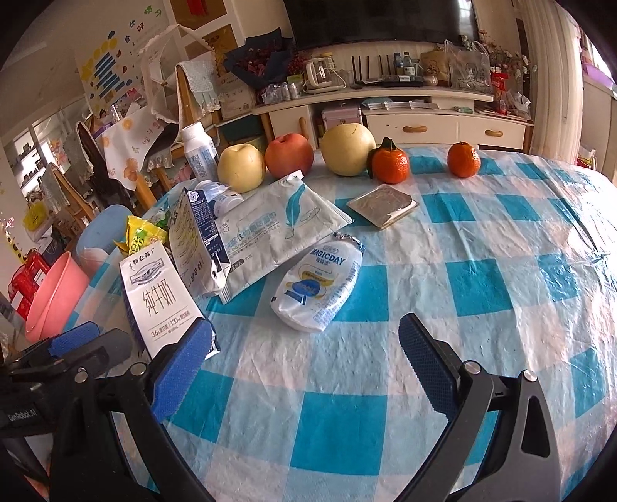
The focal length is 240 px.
At which pixel can you see any pouch, and how far away, in meters?
(320, 282), 0.188 metres
At which pixel can you see an apple, and how far away, in meters?
(289, 155), 0.331 metres
At which pixel can you see a carton, and how far away, in meters?
(154, 297), 0.167 metres
The silver foil square — depth? Tell me briefly.
Close to 0.248 metres.
What's the range from the camera to the surface at (210, 392)? Tell me briefly.
0.151 metres, roughly.
hey which is further back, the surface at (378, 136) or the surface at (365, 403)
Tell me briefly.
Probably the surface at (378, 136).
